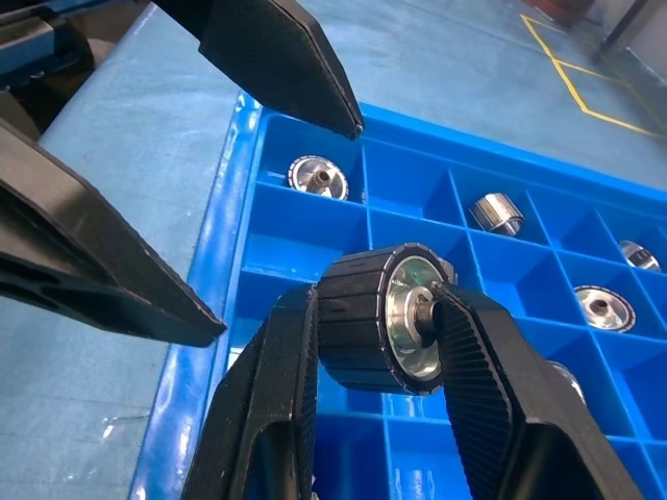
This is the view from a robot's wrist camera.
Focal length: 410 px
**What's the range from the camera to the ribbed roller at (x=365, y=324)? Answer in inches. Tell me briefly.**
Around 3.7 inches.

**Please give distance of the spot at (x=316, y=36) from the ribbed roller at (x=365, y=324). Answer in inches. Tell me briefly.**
Roughly 2.8 inches in a straight line.

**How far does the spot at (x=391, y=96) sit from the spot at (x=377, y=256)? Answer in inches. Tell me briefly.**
approx 13.0 inches

